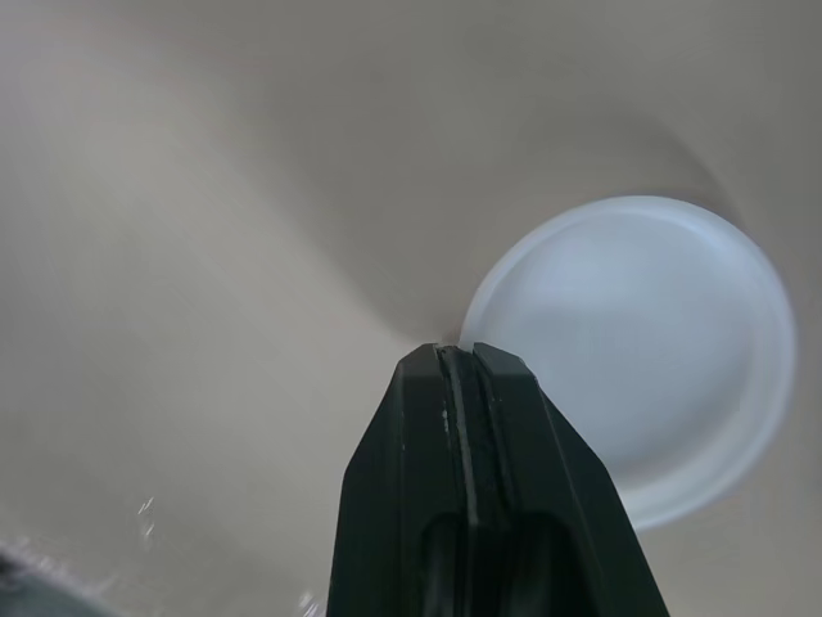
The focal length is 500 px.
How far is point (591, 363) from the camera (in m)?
0.098
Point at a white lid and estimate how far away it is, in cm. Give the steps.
Position in the image: (646, 314)
Edges: (542, 226), (761, 454)
Size in pixels = √((761 - 542)² + (454 - 226)²) = 316 px
Physical size ≈ 5.5 cm
Depth = focal length · physical size / size in pixels = 500 · 5.5 / 316 = 8.7 cm
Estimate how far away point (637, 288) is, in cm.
9.5
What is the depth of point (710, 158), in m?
0.104
